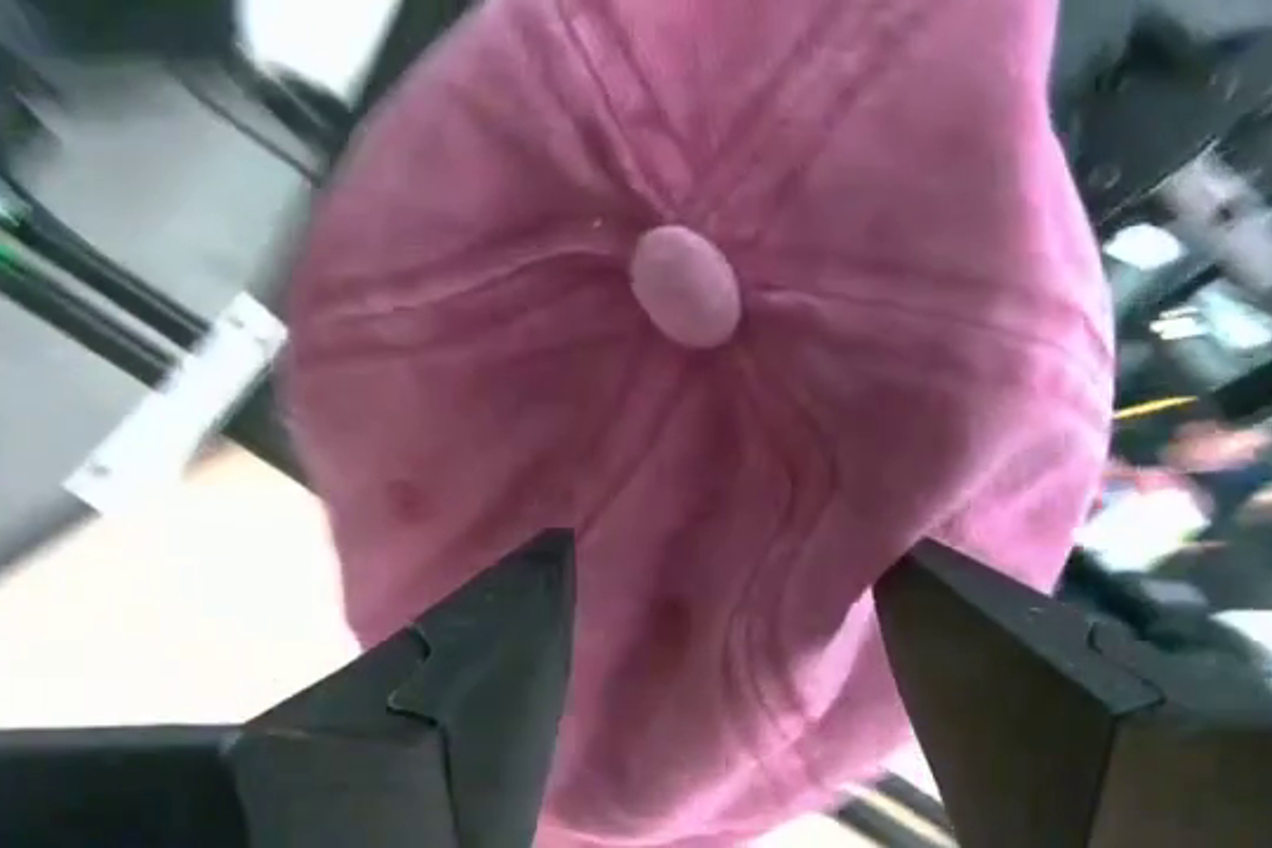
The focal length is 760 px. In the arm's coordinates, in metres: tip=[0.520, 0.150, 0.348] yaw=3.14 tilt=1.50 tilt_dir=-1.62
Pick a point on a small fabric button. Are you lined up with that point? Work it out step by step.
Small fabric button: pixel (686, 283)
Spot straight below the gripper: (738, 555)
Gap right in the picture ≈ -0.026 m
Gap up in the picture ≈ 0.008 m
Picture right, in the arm's axes = (cos(yaw), sin(yaw)) = (cos(3.14), sin(3.14)) = (-1.000, 0.002)
Picture up, in the arm's axes = (-sin(yaw), cos(yaw)) = (-0.002, -1.000)
Move = gap right × picture right + gap up × picture up = -0.026 × (-1.000, 0.002) + 0.008 × (-0.002, -1.000) = (0.026, -0.008) m
New position = tip + move = (0.520, 0.150) + (0.026, -0.008) = (0.546, 0.142) m
Length of the move = √(0.026² + (-0.008)²) = 0.027 m
Lined up (within 0.02 m)? 0.027 ≥ 0.02, so no
